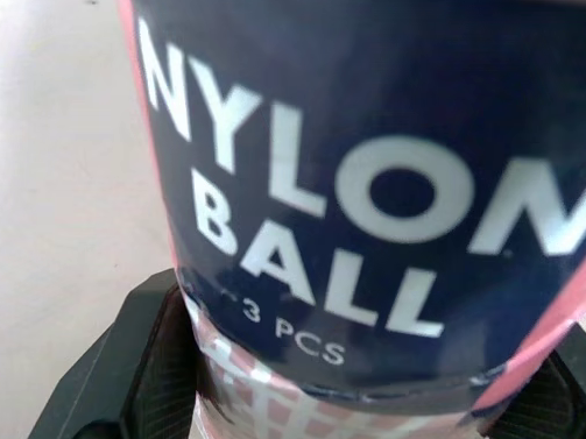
Depth estimate for the surface at x=78, y=254, please. [centimeters] Reply in plain English.
Answer: The surface at x=78, y=254 is at a depth of 12.4 centimeters.
How far from the camera would you say the surface at x=127, y=348 is in centimeters? Reply in plain English.
Answer: The z-distance from the camera to the surface at x=127, y=348 is 6.4 centimeters.
whats closer to the camera the surface at x=5, y=120 or the surface at x=170, y=349
Reply in plain English.
Answer: Of the surface at x=5, y=120 and the surface at x=170, y=349, the one in front from the camera's view is the surface at x=170, y=349.
